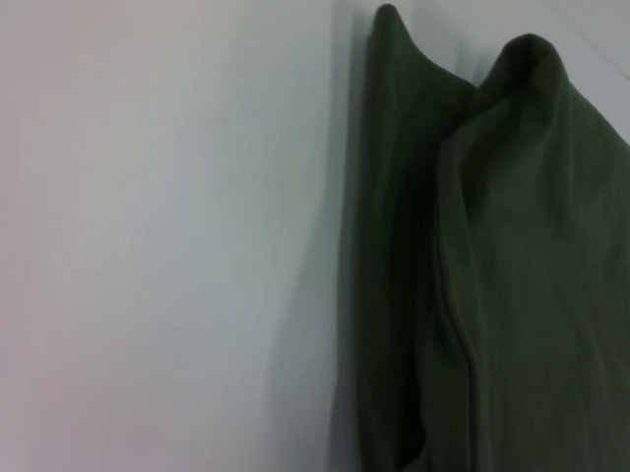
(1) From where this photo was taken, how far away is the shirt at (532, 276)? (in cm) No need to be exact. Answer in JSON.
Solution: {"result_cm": 26}
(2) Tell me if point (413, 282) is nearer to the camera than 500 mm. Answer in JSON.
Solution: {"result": true}
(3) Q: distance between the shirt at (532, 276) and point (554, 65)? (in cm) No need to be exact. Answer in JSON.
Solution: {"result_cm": 9}
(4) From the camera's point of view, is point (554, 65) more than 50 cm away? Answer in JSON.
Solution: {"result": false}
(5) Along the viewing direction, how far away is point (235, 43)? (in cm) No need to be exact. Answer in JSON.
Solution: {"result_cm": 20}
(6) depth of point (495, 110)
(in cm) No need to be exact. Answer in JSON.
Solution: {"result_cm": 25}
